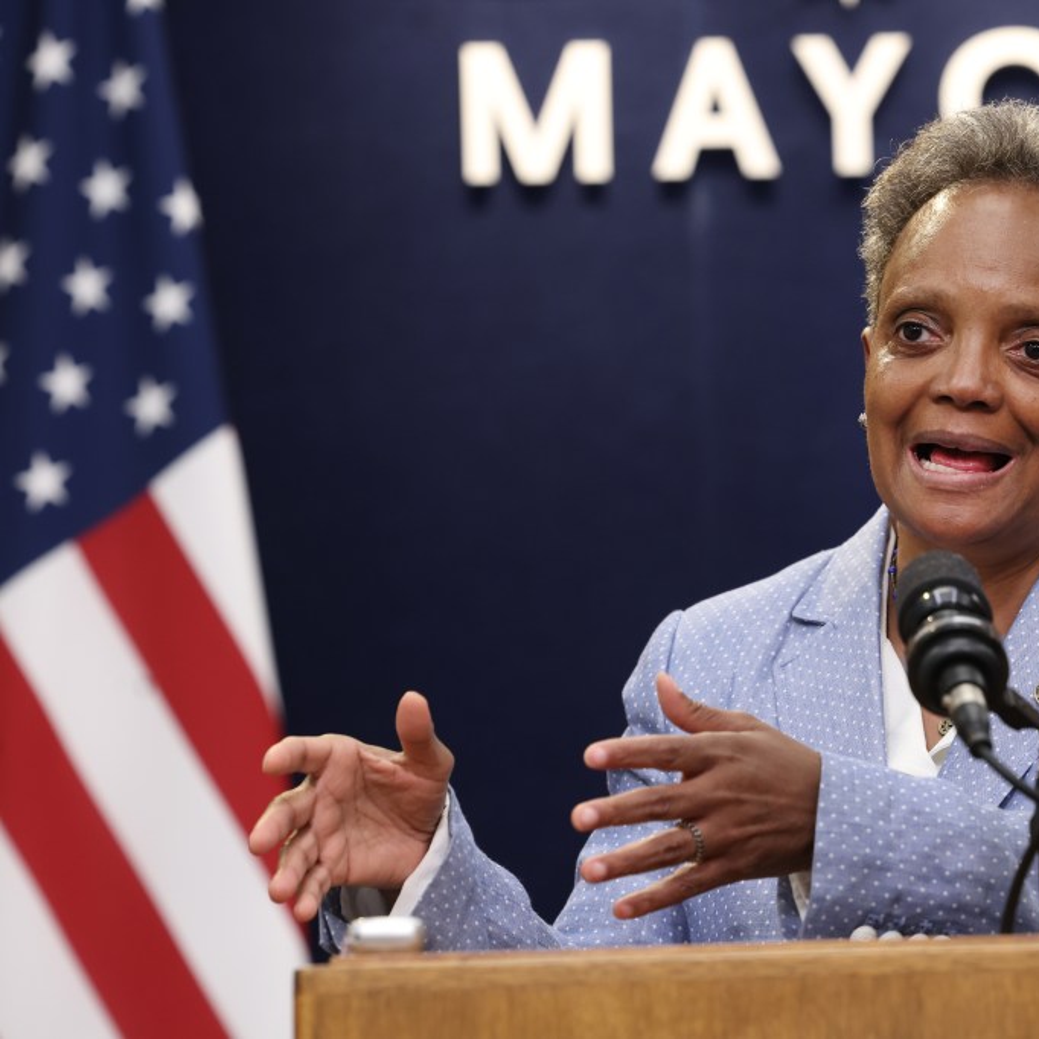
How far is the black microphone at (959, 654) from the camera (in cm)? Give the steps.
Opposite edges: (915, 558), (981, 756)
Physical span parallel to the image plane ≈ 9.8 cm
Span in pixels = √((981 - 915)² + (756 - 558)²) = 209 px
Focal length ≈ 7270 px
Distance from the camera = focal length × physical span / span in pixels = 7270 × 9.8 / 209 = 340.9 cm
